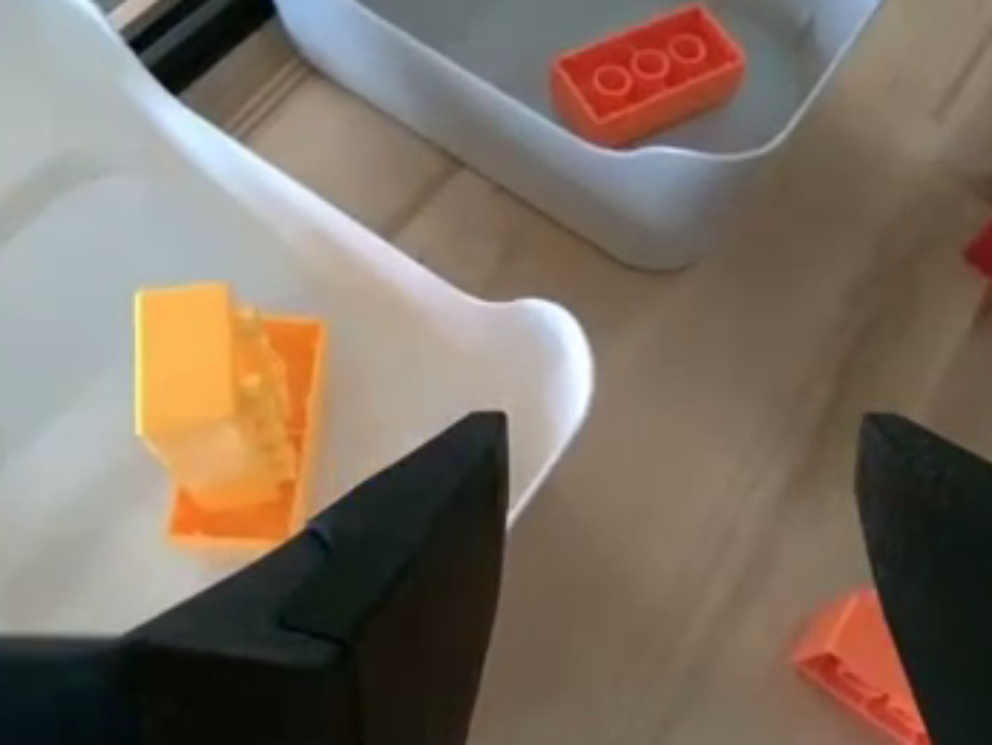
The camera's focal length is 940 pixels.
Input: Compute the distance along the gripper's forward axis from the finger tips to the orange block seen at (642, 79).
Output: The orange block seen at (642, 79) is 24 cm ahead.
